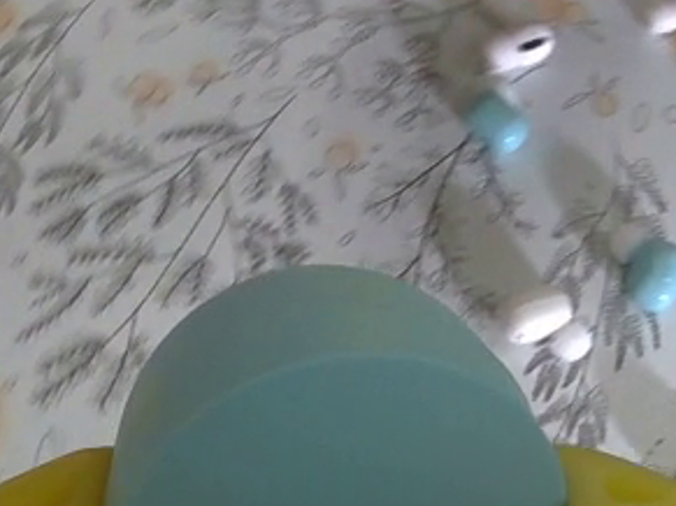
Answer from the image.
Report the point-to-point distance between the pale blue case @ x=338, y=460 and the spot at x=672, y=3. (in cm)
about 27.6 centimetres
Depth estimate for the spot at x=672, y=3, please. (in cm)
about 30.1 centimetres
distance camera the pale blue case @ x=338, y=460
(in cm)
about 7.0 centimetres
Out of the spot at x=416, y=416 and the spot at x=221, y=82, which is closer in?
the spot at x=416, y=416
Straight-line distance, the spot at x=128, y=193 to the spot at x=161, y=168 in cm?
about 1.3 centimetres
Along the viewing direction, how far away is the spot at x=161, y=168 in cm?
about 28.4 centimetres
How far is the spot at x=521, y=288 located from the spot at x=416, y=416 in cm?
about 20.6 centimetres
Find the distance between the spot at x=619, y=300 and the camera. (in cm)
about 27.2 centimetres
